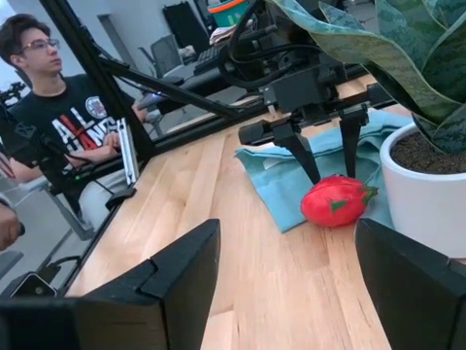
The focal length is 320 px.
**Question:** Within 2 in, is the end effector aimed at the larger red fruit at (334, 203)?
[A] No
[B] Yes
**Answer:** [A] No

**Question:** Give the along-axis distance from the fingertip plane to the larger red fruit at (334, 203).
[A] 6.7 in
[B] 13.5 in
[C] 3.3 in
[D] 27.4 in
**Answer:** [A] 6.7 in

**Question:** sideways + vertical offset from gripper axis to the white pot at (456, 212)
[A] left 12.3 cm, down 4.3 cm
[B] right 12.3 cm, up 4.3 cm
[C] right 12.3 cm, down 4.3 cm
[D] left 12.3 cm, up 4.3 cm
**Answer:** [C] right 12.3 cm, down 4.3 cm

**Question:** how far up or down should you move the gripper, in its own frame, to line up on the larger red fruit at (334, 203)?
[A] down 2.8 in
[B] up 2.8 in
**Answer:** [A] down 2.8 in

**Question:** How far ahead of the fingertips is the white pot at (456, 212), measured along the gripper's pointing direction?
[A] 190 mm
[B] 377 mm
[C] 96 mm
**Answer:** [C] 96 mm

